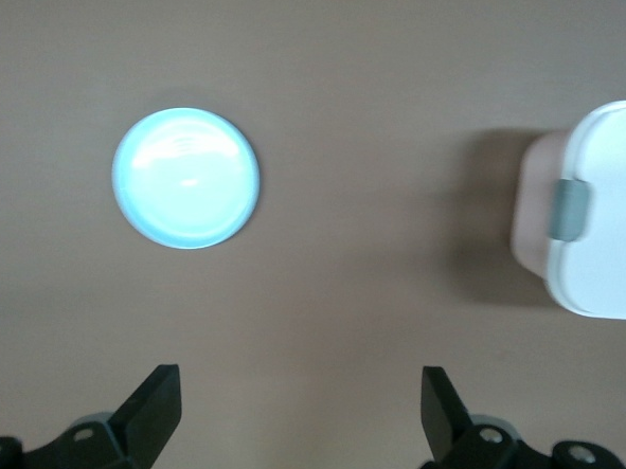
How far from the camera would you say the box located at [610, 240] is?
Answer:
Around 43.2cm.
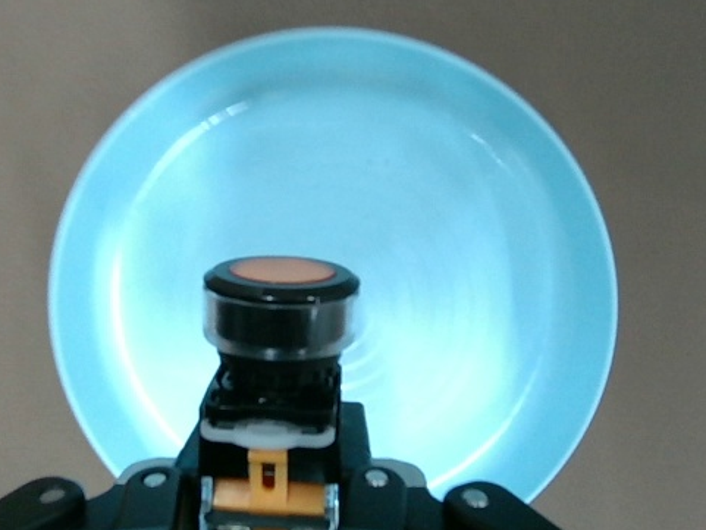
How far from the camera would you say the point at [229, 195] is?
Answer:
Around 19.0cm.
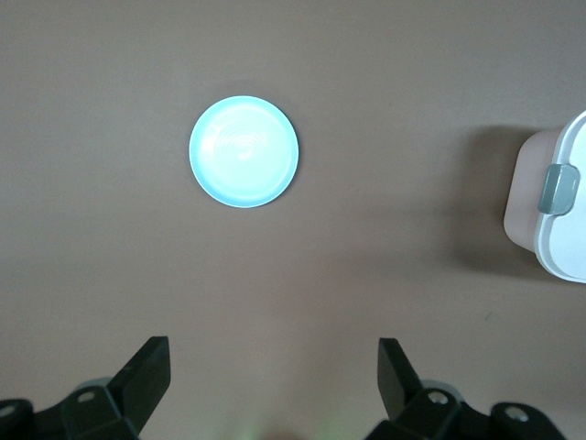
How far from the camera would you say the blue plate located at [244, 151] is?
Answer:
Around 60.8cm.
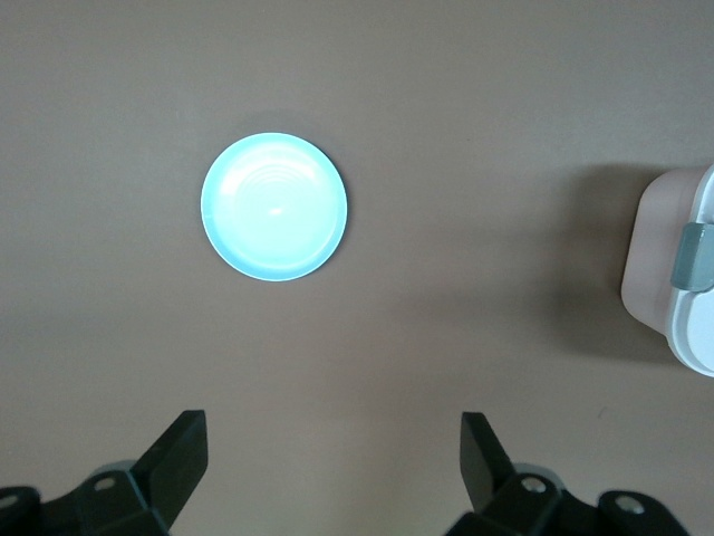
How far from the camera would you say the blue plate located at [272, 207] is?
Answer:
Around 55.5cm.
